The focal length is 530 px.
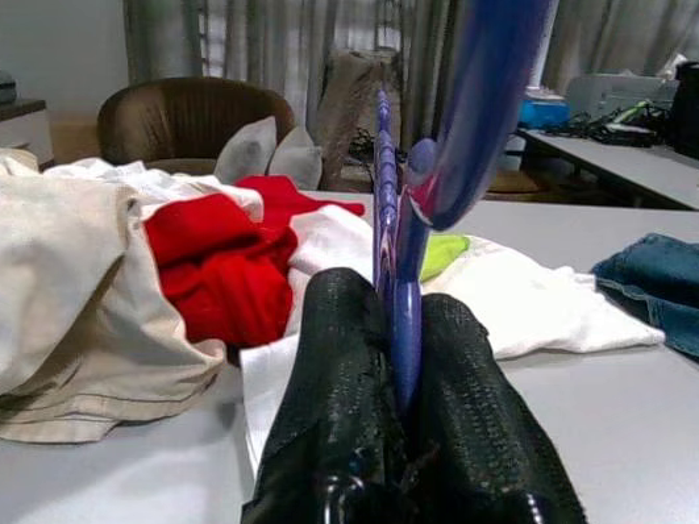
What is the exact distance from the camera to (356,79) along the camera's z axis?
4.643ft

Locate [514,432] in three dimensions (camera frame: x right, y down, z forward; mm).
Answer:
(19, 20, 61)

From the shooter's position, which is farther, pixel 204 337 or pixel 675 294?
pixel 675 294

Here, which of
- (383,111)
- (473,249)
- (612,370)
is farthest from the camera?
(473,249)

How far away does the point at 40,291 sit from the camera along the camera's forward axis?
0.969 feet

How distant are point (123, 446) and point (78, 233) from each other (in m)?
0.131

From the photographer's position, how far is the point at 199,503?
0.952ft

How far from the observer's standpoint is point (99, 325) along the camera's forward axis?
33.3cm

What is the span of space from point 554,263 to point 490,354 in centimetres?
58.2

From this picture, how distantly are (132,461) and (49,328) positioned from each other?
0.091 metres

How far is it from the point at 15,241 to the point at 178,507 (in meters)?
0.172

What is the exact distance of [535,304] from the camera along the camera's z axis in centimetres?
46.2

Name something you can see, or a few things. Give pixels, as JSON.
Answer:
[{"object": "purple hanger", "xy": [492, 32]}]

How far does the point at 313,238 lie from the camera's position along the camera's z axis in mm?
433

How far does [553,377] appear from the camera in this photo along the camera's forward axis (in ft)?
1.357

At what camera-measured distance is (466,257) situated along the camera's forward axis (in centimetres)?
51.2

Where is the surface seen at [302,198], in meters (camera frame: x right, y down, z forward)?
(-0.065, -0.085, 0.716)

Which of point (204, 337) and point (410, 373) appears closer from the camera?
point (410, 373)
